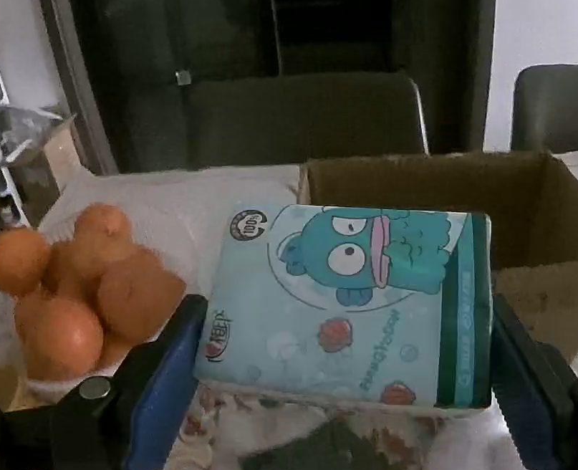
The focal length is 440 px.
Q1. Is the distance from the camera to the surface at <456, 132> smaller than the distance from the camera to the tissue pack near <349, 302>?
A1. no

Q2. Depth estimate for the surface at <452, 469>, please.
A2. ~0.26 m

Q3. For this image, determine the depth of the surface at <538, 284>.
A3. ~0.25 m

